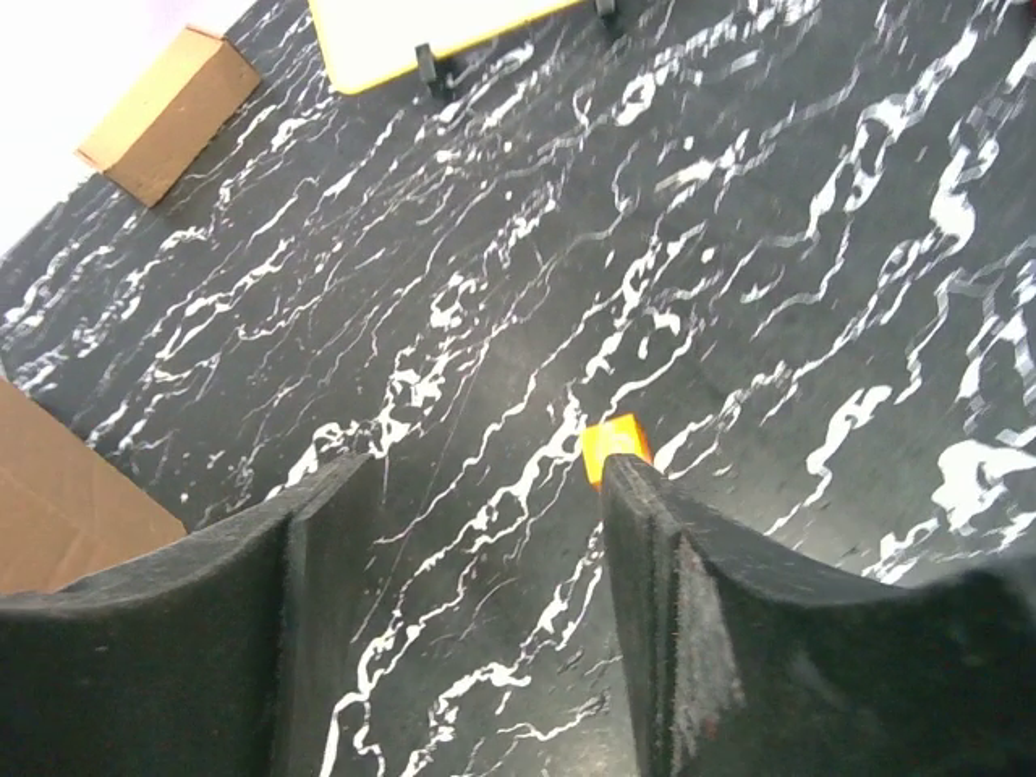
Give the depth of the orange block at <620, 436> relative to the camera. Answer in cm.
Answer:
31.0 cm
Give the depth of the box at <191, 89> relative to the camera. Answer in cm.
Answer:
62.1 cm
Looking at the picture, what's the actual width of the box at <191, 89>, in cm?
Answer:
9.6 cm
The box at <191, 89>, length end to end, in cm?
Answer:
17.7 cm
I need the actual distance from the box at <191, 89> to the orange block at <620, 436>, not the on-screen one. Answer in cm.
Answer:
58.2 cm
